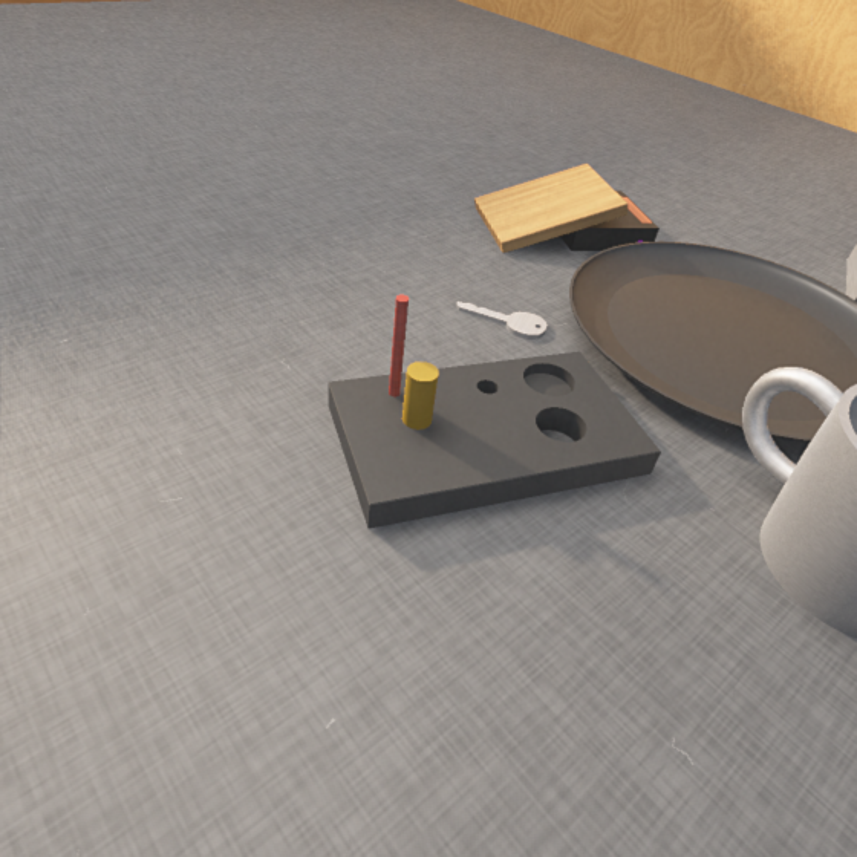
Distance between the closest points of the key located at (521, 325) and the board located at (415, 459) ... 3 centimetres
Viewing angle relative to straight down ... 48°
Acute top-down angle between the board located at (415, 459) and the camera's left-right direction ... 18°
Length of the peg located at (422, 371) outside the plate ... 3 centimetres
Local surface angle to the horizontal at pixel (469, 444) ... 0°
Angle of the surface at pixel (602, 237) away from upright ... 0°
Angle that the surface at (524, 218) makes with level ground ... 18°
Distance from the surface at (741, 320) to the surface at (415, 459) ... 26 centimetres
